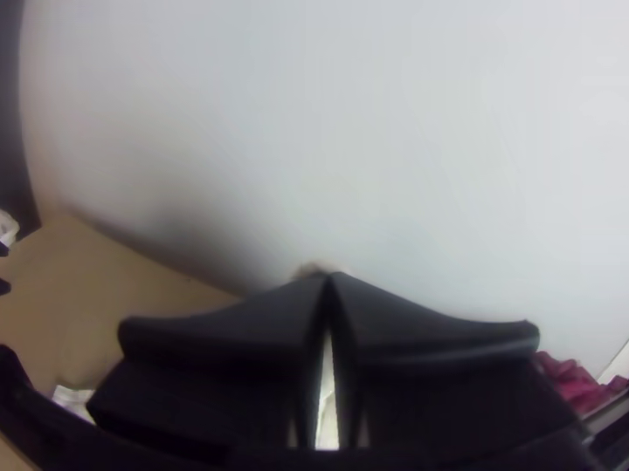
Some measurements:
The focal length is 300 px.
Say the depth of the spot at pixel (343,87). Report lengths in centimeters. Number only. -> 38.1
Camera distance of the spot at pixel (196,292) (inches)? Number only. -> 18.8
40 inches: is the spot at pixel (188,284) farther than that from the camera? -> no
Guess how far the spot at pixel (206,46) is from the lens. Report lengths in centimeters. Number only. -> 40.8
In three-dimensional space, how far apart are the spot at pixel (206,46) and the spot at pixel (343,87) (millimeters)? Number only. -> 252
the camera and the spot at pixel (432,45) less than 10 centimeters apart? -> no
